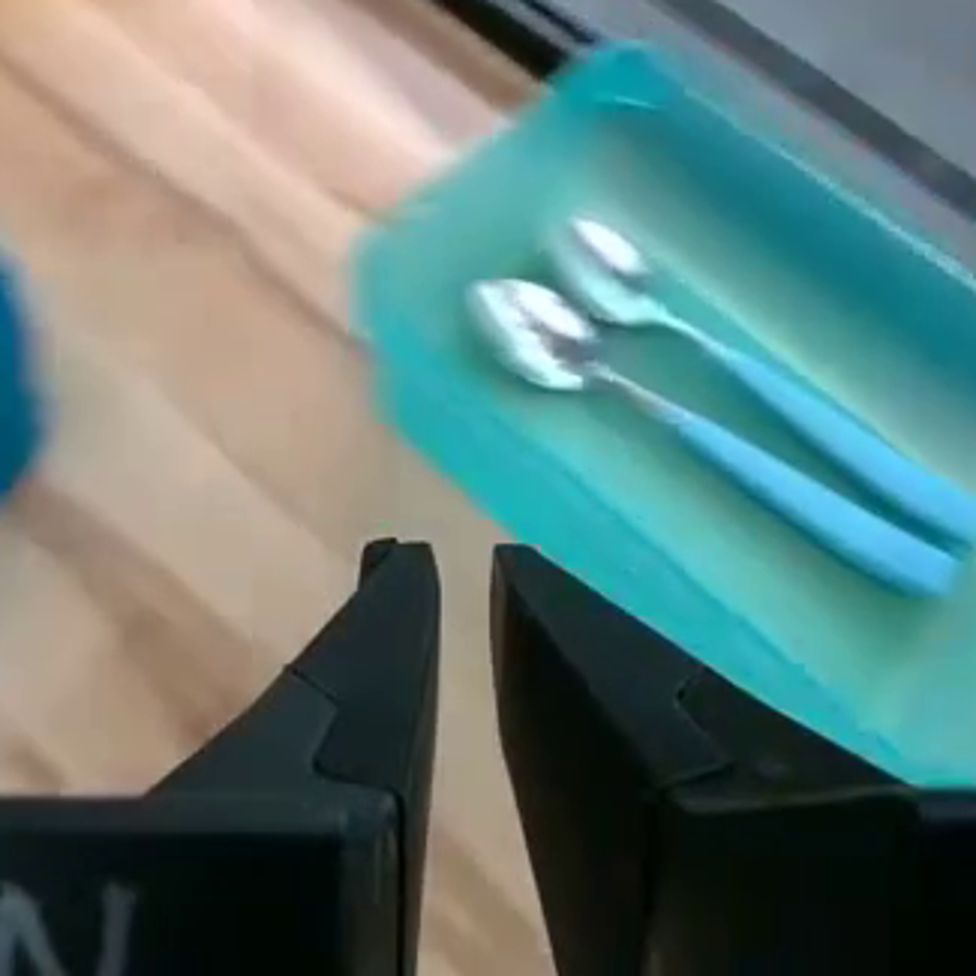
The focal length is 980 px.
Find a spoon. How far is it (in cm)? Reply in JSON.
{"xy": [539, 331], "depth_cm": 29.1}
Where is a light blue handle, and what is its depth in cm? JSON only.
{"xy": [872, 545], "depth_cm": 27.5}
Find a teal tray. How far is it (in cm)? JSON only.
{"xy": [926, 680], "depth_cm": 26.1}
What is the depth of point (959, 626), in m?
0.267
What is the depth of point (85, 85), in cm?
34.5
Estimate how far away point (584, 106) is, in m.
0.282
